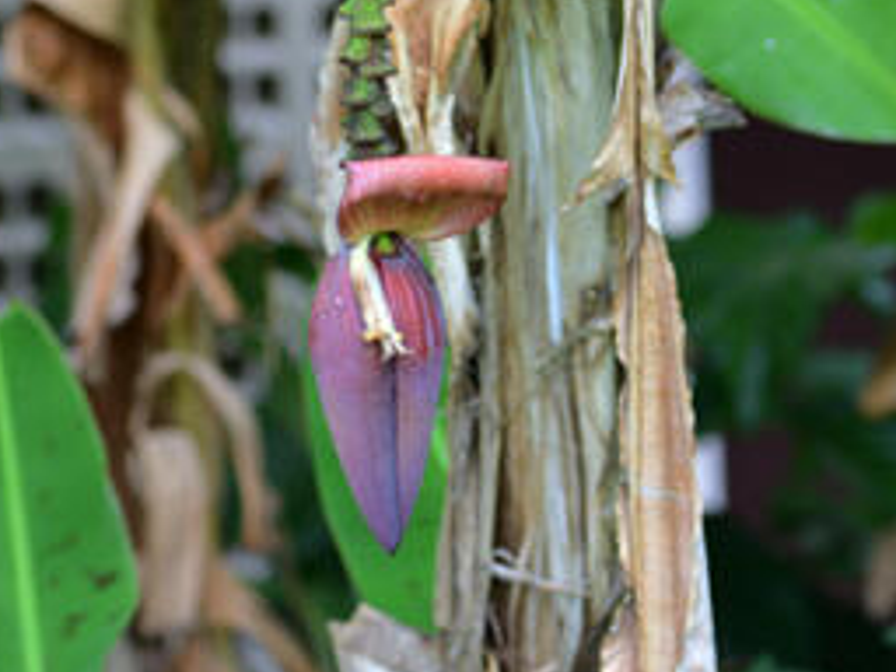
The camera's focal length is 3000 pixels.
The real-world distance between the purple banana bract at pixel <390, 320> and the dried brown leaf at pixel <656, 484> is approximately 0.36 metres.
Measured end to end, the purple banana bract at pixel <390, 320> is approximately 0.17 metres.
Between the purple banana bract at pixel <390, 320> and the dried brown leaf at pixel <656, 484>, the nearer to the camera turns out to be the purple banana bract.
